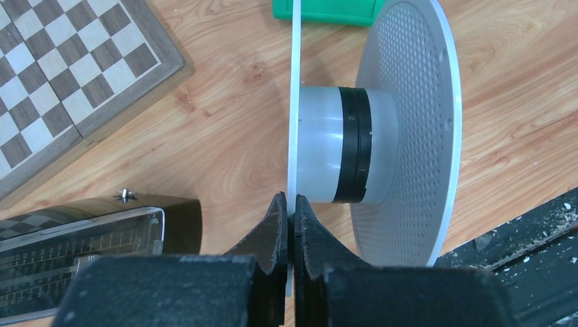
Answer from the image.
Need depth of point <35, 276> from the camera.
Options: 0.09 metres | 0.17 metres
0.17 metres
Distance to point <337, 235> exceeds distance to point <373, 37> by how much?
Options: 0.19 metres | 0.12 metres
0.12 metres
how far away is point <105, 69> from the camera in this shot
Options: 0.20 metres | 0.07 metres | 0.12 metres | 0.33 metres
0.33 metres
